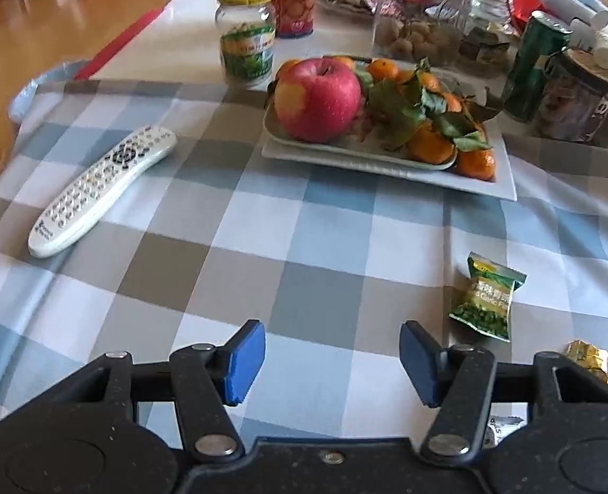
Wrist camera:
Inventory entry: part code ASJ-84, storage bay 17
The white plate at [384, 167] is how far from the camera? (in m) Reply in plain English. Somewhere near 0.344 m.
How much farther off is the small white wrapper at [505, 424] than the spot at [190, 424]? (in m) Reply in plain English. About 0.162 m.
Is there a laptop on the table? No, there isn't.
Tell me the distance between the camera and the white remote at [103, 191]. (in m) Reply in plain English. Estimated at 0.318 m.
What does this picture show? It shows a robot gripper over a table with a checked cloth, where fruit, a remote control, snack packets and jars are laid out.
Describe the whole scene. A table is covered with a blue, grey and white checked cloth, with a pale remote control on the left and small wrapped snacks on the right. Toward the back is a dish of fruit with green leaves, surrounded by jars and cans. A black gripper with blue-tipped fingers reaches in from the bottom edge.
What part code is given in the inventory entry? ASJ-84
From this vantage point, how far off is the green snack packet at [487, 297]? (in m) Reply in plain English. I'd say 0.271 m.
